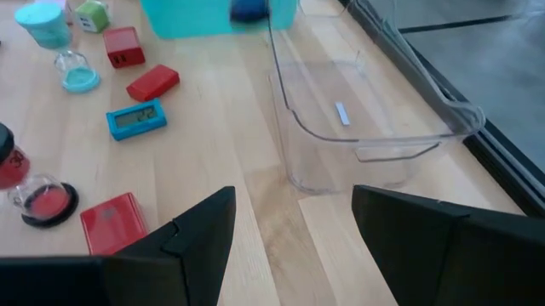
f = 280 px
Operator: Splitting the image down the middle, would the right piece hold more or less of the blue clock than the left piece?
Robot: less
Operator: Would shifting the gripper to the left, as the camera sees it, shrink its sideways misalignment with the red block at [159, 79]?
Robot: yes
